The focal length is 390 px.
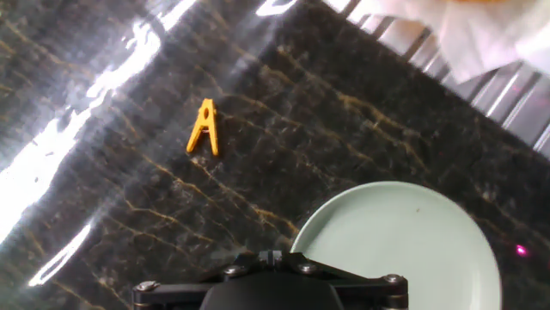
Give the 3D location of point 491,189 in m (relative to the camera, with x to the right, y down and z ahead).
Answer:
(0.215, 0.039, 0.393)

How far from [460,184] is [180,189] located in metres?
0.281

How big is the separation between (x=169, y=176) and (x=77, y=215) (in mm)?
95

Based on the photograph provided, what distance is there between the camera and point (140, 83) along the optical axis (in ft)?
1.289

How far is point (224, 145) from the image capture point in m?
0.389

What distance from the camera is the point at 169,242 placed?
14.96 inches

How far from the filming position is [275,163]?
15.32 inches

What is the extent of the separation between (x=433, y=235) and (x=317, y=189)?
0.399 feet

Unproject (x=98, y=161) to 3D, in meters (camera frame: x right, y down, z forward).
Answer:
(-0.177, 0.010, 0.385)

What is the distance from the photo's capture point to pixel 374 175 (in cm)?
39.1

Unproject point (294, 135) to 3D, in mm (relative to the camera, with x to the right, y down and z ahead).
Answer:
(17, -16, 392)

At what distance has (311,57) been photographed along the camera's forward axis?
1.312 feet

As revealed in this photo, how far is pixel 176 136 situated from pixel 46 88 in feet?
0.453

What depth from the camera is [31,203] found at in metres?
0.379

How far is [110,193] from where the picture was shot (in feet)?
1.254

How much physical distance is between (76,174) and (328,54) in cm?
27.9

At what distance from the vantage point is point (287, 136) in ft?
1.286

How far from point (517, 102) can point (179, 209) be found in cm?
36.2
